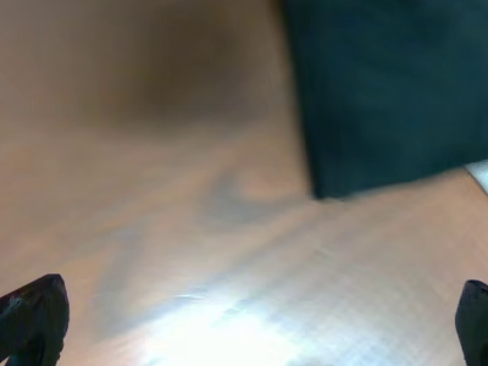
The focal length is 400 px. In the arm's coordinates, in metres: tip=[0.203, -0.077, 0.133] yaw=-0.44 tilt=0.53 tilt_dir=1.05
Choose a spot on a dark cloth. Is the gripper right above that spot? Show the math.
Dark cloth: pixel (473, 49)
Spot straight below the gripper: (252, 246)
Gap right in the image: about 0.127 m
Gap up in the image: about 0.114 m
Image right, in the arm's axes = (cos(yaw), sin(yaw)) = (cos(-0.44), sin(-0.44)) = (0.905, -0.426)
Image up, in the arm's axes = (-sin(yaw), cos(yaw)) = (0.426, 0.905)
Move = gap right * image right + gap up * image up = 0.127 * (0.905, -0.426) + 0.114 * (0.426, 0.905) = (0.163, 0.049) m
Target = tip + move = (0.203, -0.077) + (0.163, 0.049) = (0.366, -0.028) m
Length of the move = sqrt(0.163^2 + 0.049^2) = 0.170 m
Lined up (within 0.02 m)? 0.170 >= 0.02, so no
